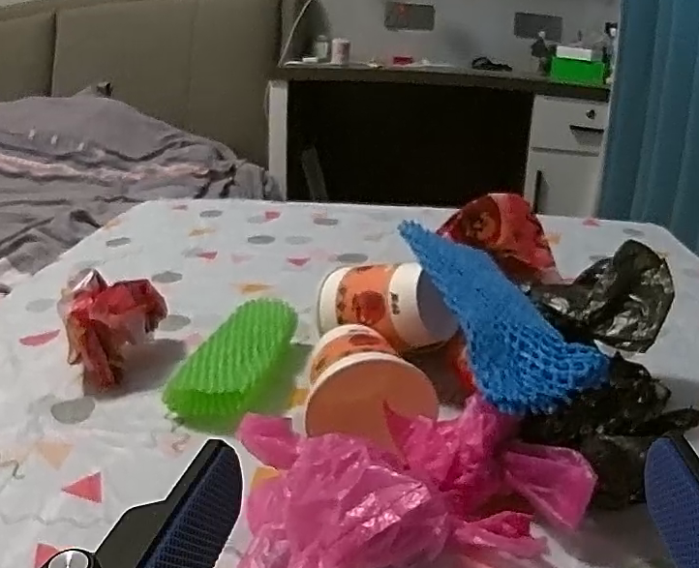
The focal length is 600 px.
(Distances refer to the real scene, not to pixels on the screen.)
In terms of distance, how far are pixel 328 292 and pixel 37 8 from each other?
93.47 inches

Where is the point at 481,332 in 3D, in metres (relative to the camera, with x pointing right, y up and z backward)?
(0.070, -0.026, -0.309)

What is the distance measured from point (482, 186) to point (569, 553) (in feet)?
5.195

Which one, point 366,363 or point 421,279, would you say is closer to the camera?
point 366,363

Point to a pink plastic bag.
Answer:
(353,529)

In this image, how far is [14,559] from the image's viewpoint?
24.4 cm

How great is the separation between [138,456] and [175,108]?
176.4 cm

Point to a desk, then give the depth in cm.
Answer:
[433,112], 172.5 cm

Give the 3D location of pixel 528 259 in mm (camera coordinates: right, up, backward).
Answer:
(134, 19, -431)

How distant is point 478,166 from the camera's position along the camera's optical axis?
1.724 m

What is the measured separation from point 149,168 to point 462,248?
138.8cm

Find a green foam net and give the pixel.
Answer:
(230, 362)

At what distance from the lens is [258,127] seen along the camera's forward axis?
1863mm

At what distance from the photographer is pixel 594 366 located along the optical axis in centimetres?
27.9

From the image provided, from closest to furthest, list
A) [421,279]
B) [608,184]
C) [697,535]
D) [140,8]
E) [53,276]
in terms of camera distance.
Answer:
[697,535]
[421,279]
[53,276]
[608,184]
[140,8]

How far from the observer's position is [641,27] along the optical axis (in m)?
1.192

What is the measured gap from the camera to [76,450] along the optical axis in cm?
33.1

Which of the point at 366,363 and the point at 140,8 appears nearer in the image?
the point at 366,363

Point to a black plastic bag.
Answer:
[621,354]

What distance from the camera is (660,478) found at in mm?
97

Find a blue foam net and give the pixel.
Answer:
[501, 325]

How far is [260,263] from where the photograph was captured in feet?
2.028
